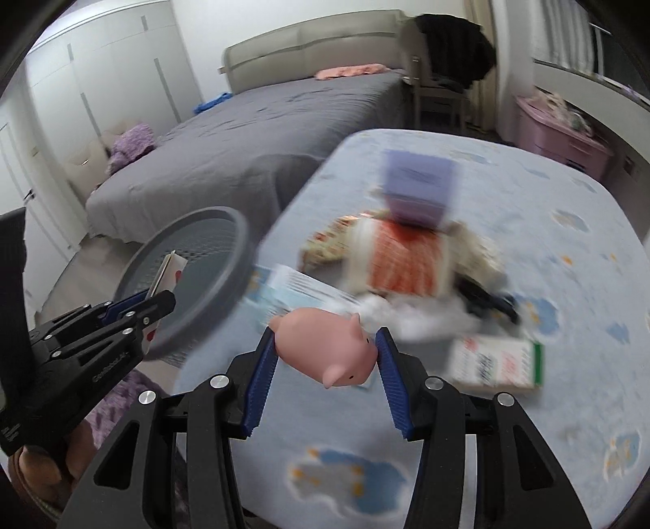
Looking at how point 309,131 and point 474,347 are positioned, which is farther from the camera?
point 309,131

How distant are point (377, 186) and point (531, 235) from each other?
9.14 inches

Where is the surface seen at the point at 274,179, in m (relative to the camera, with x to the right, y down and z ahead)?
(-0.097, -0.181, 0.429)

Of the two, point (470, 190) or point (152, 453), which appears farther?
point (470, 190)

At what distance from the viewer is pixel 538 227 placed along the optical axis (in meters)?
0.244

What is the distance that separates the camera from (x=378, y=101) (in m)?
0.777

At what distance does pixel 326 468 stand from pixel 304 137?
543 mm

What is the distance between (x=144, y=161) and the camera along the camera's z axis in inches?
35.95

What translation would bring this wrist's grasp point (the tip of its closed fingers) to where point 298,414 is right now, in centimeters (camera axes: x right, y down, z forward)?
(-2.3, 7.0, 4.4)

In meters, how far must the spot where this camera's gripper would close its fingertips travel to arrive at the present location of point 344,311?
0.055

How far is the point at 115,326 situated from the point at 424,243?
0.712 feet

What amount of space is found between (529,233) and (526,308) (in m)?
0.123

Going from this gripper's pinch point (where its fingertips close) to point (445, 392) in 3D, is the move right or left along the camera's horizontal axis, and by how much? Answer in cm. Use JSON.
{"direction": "right", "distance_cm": 3.6}

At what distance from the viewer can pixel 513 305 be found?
166 millimetres

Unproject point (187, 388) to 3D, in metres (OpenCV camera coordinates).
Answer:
(-0.136, 0.107, 0.198)

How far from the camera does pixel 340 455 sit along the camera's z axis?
14.8cm

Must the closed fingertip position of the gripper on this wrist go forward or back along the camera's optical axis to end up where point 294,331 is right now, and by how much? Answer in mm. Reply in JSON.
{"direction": "back", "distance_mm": 24}

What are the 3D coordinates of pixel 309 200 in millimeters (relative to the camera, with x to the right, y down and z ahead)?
(-26, -112, 354)

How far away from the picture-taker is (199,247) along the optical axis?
418 millimetres

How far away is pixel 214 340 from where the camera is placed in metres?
0.230

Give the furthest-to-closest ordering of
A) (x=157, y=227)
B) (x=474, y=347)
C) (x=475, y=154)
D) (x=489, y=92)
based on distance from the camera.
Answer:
1. (x=489, y=92)
2. (x=157, y=227)
3. (x=475, y=154)
4. (x=474, y=347)

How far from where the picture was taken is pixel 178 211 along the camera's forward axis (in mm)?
600

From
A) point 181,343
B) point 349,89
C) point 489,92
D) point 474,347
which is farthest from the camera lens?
point 489,92

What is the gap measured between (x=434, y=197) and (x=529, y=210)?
279mm

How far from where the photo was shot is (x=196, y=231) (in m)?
0.396

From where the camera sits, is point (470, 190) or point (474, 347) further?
point (470, 190)

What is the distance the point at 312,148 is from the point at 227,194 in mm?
201
